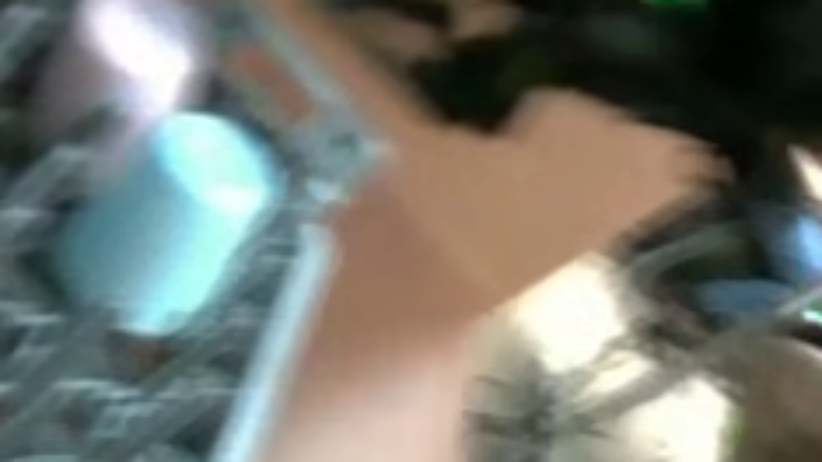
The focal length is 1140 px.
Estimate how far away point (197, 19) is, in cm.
65.5
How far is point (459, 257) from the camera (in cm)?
95.0
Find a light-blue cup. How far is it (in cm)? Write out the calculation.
Pixel: (152, 239)
Opposite edges: (93, 307), (254, 136)
Apparent size = √((254 - 93)² + (307 - 136)²) = 235 px
Real size ≈ 10.6 cm
Distance = focal length · real size / apparent size = 1140 · 10.6 / 235 = 51.4 cm
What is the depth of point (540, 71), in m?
0.46
